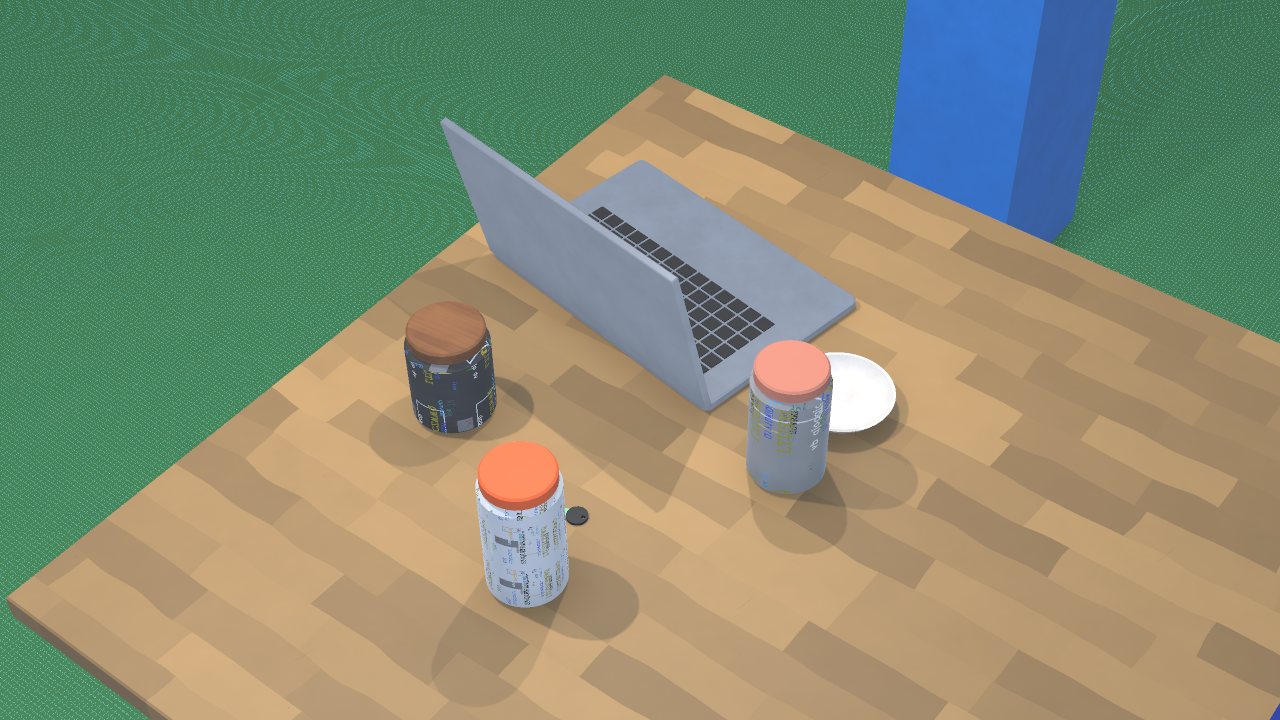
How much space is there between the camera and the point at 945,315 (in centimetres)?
186.9

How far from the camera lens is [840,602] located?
1.605m

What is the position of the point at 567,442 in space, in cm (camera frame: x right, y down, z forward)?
(-7.1, 8.0, 174.8)

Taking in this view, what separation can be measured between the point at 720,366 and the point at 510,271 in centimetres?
27.2

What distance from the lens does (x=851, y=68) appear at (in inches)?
142.93

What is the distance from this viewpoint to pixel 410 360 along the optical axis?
1.703 meters

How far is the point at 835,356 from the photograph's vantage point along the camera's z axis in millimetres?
1799

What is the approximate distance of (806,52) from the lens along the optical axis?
3.672m

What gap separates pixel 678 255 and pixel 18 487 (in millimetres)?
1425

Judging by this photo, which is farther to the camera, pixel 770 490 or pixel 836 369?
pixel 836 369

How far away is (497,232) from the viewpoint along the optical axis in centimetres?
187.8

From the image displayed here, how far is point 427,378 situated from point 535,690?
33.1cm

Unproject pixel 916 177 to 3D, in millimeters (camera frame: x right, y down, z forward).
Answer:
(470, -310, 3047)

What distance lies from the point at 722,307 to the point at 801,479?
25.9 centimetres

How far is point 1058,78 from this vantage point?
2.879 metres

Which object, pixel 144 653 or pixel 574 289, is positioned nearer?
pixel 144 653

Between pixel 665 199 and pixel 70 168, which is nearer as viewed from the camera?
pixel 665 199
